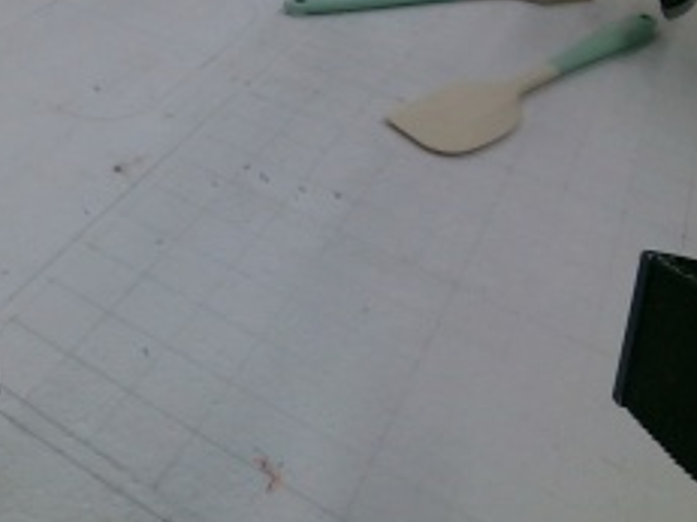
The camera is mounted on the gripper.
Compare the spot at <146, 194> with the spot at <248, 43>: which one is closer to the camera?

the spot at <146, 194>

please estimate depth for the spot at <656, 22>

415 mm

What is the true 3D distance from the spot at <248, 43> to the spot at <408, 481>?

236 mm

